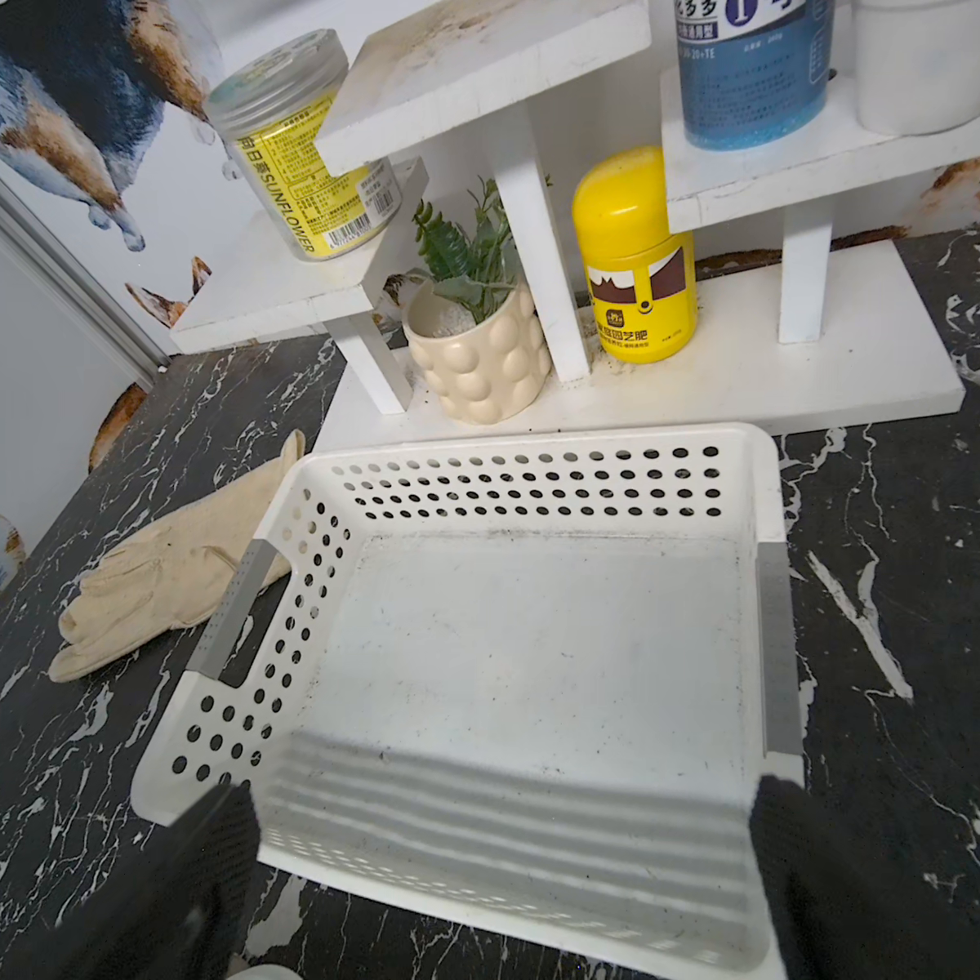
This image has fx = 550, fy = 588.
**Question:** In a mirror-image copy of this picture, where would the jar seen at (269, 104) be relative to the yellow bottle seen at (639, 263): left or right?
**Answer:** right

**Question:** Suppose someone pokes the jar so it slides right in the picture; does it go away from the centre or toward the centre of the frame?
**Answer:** toward the centre

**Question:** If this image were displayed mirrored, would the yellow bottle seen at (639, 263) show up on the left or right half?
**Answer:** left

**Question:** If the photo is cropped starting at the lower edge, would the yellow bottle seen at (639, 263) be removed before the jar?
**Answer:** yes

